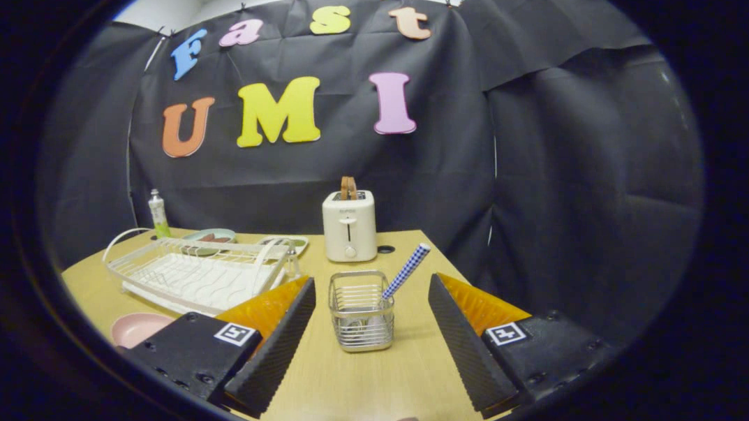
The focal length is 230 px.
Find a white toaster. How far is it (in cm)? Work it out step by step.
Position in the image: (348, 214)
Endpoints: (324, 227), (375, 225)
Apparent size = √((375 - 324)² + (227 - 225)²) = 51 px
True size ≈ 11.7 cm
Depth = focal length · true size / apparent size = 230 · 11.7 / 51 = 52.8 cm
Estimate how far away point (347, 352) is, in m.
0.21
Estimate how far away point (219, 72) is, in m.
0.68
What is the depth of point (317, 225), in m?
0.83
